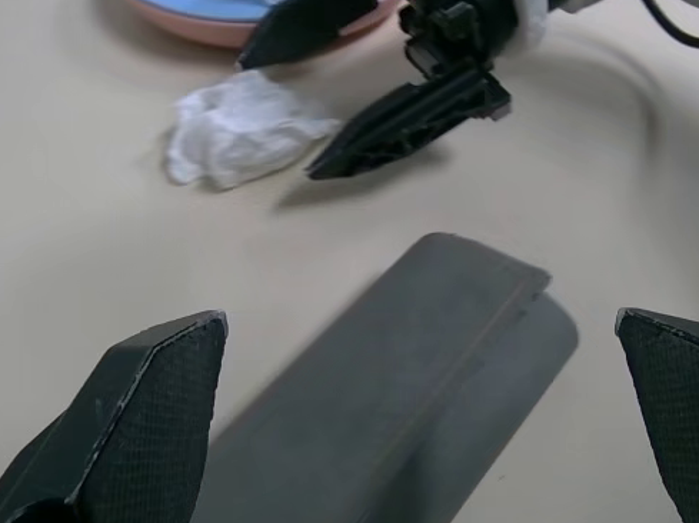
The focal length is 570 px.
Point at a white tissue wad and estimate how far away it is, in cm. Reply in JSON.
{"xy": [245, 127], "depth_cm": 24.2}
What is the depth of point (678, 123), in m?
0.279
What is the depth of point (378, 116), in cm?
22.0
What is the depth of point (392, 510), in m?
0.140
